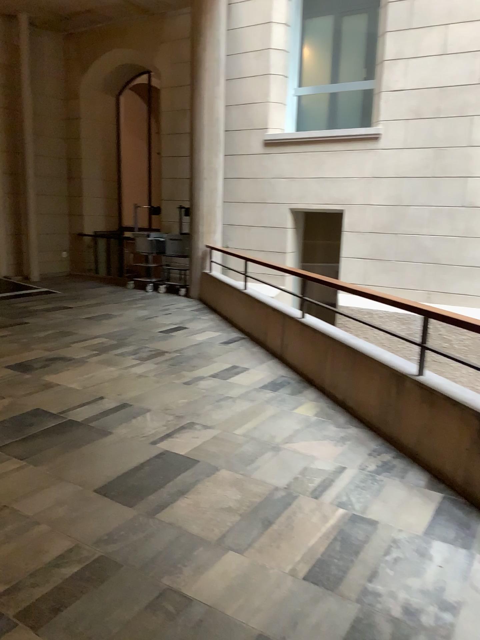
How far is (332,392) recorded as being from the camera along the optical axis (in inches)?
172

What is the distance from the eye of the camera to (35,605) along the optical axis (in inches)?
79.1

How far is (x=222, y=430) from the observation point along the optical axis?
3666 mm

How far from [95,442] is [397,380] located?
78.9 inches

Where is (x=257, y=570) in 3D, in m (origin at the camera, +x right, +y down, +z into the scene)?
(0.07, 1.06, 2.24)

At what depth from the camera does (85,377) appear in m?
4.65

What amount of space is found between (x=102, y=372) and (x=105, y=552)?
8.52ft

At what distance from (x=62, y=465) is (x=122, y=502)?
0.59 m

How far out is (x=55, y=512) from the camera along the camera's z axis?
2607mm

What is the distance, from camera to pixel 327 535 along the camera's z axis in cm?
249

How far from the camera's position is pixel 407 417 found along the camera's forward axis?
3.37 m

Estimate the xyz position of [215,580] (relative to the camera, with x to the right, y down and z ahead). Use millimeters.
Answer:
(-106, 1068, 2174)

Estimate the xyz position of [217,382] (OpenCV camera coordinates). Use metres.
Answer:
(-0.20, 0.56, 4.63)

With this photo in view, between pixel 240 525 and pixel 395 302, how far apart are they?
1.74m

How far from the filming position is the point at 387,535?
8.20 feet

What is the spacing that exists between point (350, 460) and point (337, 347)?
4.02ft

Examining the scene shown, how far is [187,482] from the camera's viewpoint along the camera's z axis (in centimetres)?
294

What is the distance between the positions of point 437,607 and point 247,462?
138 cm
